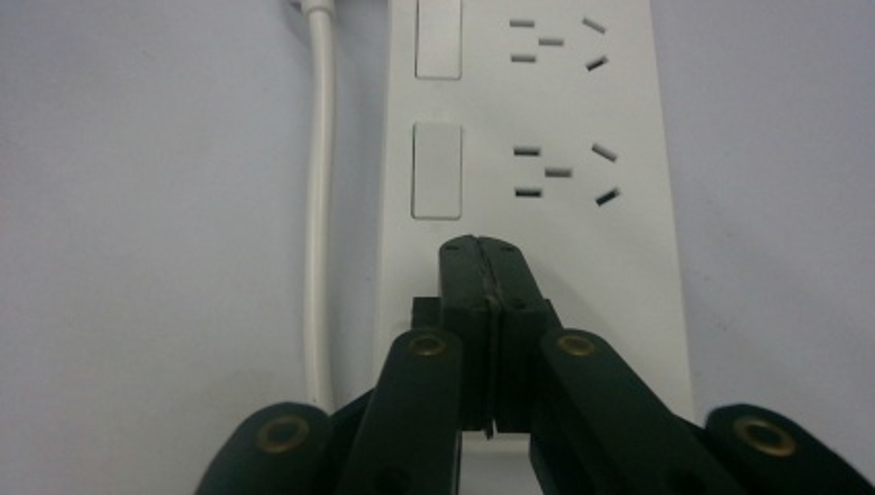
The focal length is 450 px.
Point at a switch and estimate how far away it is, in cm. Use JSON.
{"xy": [436, 137], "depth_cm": 13.3}
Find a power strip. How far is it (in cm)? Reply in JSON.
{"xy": [527, 163], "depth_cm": 13.2}
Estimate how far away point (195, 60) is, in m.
0.166
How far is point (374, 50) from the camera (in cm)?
16.8
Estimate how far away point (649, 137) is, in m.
0.135
